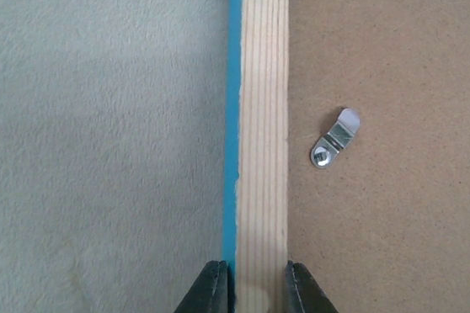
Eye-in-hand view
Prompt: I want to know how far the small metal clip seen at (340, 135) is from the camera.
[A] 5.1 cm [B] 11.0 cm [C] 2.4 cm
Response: B

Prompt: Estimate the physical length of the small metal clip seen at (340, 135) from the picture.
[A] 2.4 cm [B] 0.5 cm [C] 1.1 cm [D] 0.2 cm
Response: A

